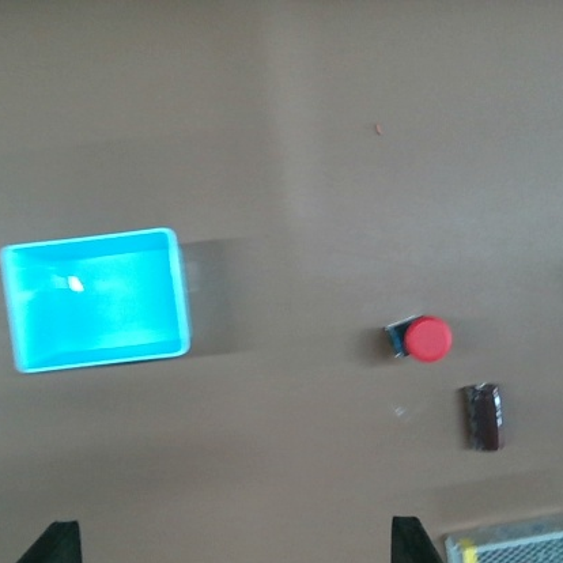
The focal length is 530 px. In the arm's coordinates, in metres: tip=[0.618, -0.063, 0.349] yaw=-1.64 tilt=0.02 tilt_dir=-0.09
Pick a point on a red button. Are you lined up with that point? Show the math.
Red button: pixel (429, 333)
Where the gripper would land: (262, 372)
Offset right in the picture ≈ 0.141 m
Offset up in the picture ≈ 0.041 m
Picture right, in the arm's axes = (cos(yaw), sin(yaw)) = (cos(-1.64), sin(-1.64)) = (-0.069, -0.998)
Picture up, in the arm's axes = (-sin(yaw), cos(yaw)) = (0.998, -0.069)
Move = offset right × picture right + offset up × picture up = 0.141 × (-0.069, -0.998) + 0.041 × (0.998, -0.069) = (0.031, -0.144) m
Target = tip + move = (0.618, -0.063) + (0.031, -0.144) = (0.649, -0.207) m
Length of the move = √(0.031² + (-0.144)²) = 0.147 m
Lined up (within 0.02 m)? 0.147 ≥ 0.02, so no
